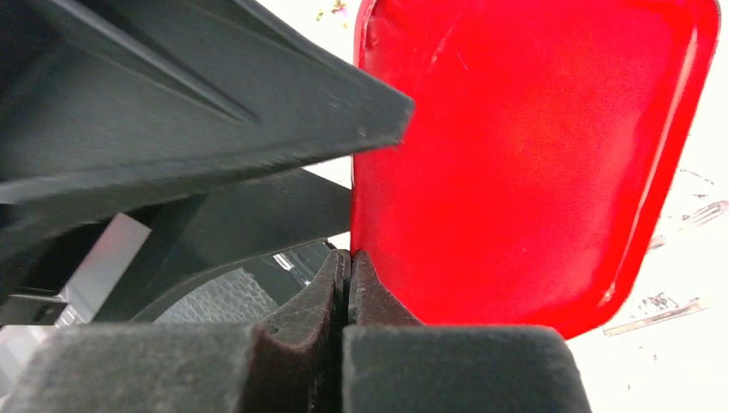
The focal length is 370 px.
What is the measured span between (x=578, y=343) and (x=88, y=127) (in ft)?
1.476

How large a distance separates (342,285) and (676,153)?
0.209 metres

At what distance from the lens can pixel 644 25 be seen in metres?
0.172

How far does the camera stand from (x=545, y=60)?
161 mm

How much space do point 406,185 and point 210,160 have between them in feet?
0.310

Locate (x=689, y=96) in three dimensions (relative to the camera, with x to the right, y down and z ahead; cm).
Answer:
(16.9, -5.7, 19.1)

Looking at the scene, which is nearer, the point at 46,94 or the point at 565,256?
the point at 46,94

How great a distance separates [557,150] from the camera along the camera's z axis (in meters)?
0.181

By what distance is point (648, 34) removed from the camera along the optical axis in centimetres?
17.5

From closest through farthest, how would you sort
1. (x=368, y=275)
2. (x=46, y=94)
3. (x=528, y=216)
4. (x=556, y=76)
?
1. (x=46, y=94)
2. (x=368, y=275)
3. (x=556, y=76)
4. (x=528, y=216)

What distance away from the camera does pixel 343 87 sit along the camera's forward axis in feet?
0.274

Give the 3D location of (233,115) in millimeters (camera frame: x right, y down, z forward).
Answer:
(-27, -19, 78)

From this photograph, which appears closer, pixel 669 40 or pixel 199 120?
pixel 199 120

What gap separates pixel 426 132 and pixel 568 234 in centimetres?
11.2

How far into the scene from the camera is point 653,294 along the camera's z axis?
0.354m

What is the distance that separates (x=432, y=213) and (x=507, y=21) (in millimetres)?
83

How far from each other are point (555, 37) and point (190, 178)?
159 mm

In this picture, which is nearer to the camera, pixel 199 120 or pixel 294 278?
pixel 199 120

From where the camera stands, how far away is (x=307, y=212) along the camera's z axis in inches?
6.06

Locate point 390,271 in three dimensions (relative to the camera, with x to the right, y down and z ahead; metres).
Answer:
(0.012, 0.029, 0.166)

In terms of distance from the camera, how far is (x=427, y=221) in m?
0.165

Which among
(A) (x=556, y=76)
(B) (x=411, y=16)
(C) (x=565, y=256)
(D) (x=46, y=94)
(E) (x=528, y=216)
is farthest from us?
(C) (x=565, y=256)

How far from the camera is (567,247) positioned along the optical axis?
0.207 metres
